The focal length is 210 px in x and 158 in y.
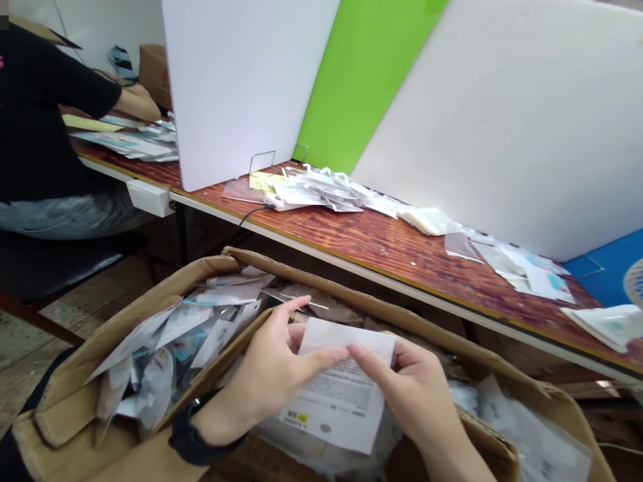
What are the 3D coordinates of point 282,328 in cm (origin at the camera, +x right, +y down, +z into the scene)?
(-3.9, 11.4, 20.3)

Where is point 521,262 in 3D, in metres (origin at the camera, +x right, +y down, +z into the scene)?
(0.565, 0.082, 0.669)

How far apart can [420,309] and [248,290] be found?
1.35m

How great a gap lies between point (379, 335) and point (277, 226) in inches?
12.85

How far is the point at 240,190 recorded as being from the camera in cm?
54.2

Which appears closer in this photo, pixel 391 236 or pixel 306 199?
pixel 306 199

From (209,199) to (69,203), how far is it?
35.8cm

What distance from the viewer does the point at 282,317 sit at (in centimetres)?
21.3

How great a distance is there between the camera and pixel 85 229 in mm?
502

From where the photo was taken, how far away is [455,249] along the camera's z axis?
2.238 feet

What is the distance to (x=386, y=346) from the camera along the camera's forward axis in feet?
0.69

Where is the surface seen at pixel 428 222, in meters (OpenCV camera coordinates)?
(0.317, -0.075, 0.672)

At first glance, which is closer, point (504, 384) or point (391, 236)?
point (504, 384)

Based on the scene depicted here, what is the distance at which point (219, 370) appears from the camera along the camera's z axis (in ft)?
0.71

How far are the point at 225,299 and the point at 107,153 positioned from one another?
0.56 m

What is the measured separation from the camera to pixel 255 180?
614mm

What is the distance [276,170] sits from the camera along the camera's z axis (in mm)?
760

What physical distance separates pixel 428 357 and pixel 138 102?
0.91 m

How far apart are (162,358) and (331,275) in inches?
42.46

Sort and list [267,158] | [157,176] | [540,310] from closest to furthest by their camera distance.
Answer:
[157,176], [540,310], [267,158]

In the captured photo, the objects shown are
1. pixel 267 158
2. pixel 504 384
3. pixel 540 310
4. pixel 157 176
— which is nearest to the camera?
pixel 504 384

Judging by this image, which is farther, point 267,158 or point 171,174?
point 267,158

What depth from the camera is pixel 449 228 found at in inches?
27.64
